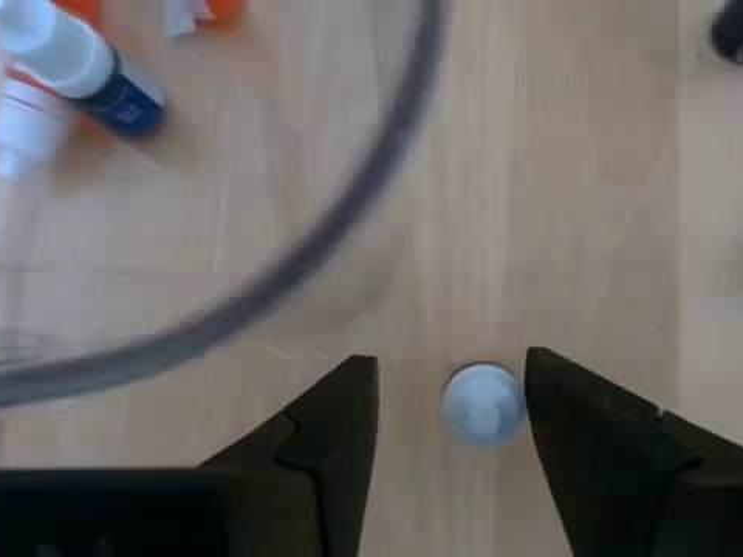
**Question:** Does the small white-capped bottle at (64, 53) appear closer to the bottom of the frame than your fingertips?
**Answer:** No.

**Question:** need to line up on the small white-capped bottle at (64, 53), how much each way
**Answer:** Go 0.091 m to the left and 0.065 m up.

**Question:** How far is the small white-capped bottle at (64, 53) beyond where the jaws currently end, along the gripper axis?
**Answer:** That'd be 0.032 m.

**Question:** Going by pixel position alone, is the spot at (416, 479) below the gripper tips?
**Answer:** Yes.

